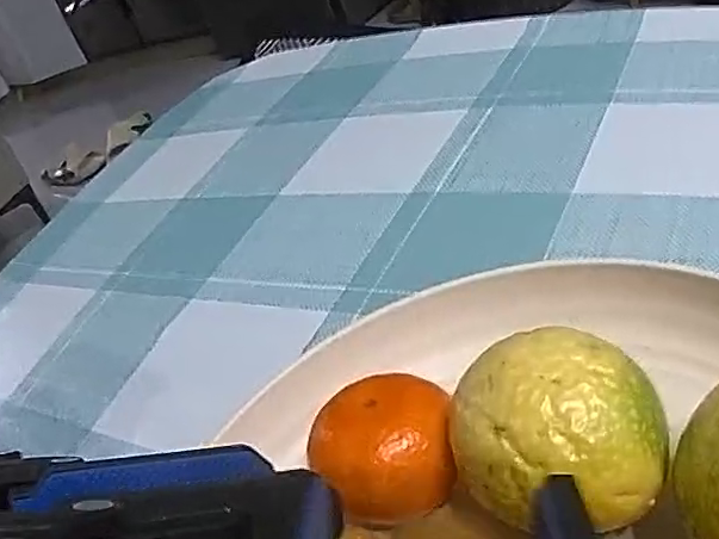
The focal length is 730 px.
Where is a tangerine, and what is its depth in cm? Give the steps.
Pixel: (384, 446)
Endpoints: (374, 374), (385, 530)
Apparent size = √((385 - 374)² + (530 - 374)²) = 156 px
Real size ≈ 4.0 cm
Distance = focal length · real size / apparent size = 730 · 4.0 / 156 = 18.7 cm
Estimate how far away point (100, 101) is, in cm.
232.5
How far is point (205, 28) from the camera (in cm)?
229.5
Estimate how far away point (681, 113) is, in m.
0.306
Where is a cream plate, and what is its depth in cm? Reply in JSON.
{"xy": [634, 279], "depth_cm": 20.4}
